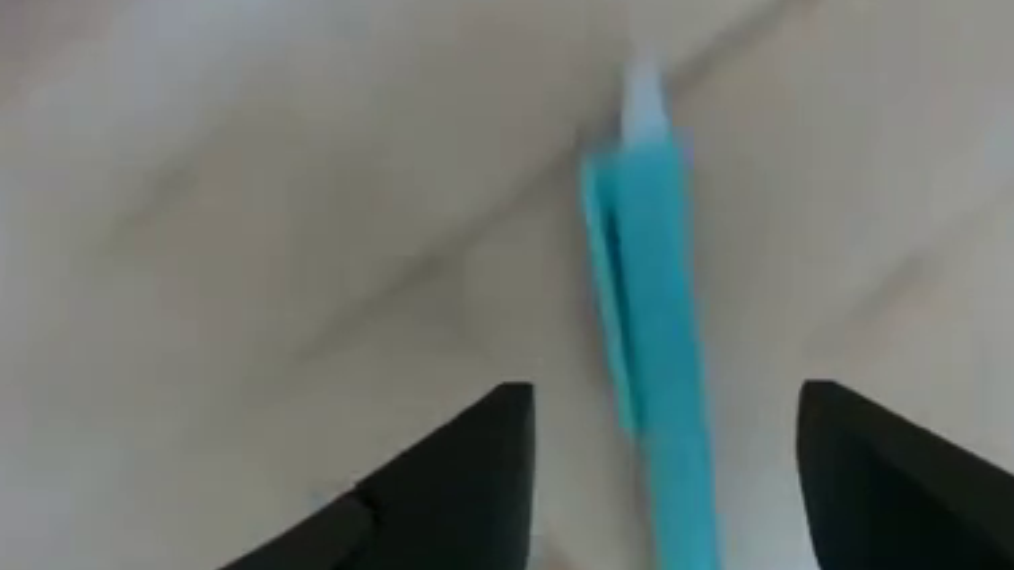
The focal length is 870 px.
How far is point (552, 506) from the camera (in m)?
0.123
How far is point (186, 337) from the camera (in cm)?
10.6
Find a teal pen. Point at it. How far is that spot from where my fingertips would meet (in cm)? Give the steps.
Where the fingertips would meet: at (673, 427), depth ≈ 11.0 cm
Teal pen: at (657, 388), depth ≈ 11.7 cm
Ahead = object depth − fingertip depth = 11.7 − 11.0 = 0.7 cm
Right of the fingertips ≈ -0.1 cm
Down from the fingertips ≈ -0.4 cm
Total distance = √(ahead² + right² + down²) = √(0.7² + (-0.1)² + (-0.4)²) = 0.8 cm
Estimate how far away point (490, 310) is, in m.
0.113
